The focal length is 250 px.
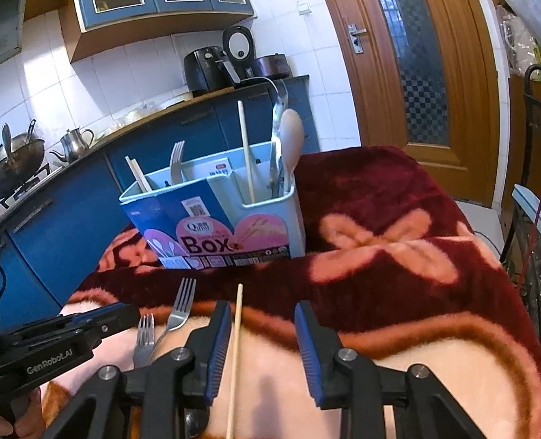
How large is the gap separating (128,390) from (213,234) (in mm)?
188

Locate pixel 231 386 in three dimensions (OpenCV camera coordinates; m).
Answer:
(-0.027, 0.117, 0.145)

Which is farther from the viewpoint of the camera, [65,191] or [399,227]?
[65,191]

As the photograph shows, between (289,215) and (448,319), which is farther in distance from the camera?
(289,215)

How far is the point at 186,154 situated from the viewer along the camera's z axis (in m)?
0.852

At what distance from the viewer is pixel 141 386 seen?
6.0cm

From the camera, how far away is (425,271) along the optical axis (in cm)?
18.5

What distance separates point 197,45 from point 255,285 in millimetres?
1693

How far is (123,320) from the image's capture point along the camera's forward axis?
0.159m

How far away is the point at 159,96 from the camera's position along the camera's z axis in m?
1.204

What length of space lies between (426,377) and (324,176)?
0.375 metres

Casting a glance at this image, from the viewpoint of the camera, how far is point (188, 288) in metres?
0.232

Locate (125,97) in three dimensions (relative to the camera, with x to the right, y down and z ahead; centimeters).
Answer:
(-75.5, -67.2, 104.6)

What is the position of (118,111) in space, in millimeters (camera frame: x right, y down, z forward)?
(-776, -587, 1036)

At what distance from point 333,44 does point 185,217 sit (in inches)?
57.53

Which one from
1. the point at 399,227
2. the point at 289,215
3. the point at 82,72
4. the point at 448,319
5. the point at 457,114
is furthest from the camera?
the point at 457,114

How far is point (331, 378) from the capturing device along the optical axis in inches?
2.68

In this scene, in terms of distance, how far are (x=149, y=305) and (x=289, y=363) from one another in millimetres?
173

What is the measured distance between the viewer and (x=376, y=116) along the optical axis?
126.4 cm

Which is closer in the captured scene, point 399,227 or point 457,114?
point 399,227

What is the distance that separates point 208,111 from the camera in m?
0.898

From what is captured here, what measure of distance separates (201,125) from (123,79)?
2.189 ft

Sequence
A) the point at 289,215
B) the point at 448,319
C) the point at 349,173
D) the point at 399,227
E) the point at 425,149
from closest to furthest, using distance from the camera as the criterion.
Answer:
the point at 448,319 < the point at 289,215 < the point at 399,227 < the point at 349,173 < the point at 425,149
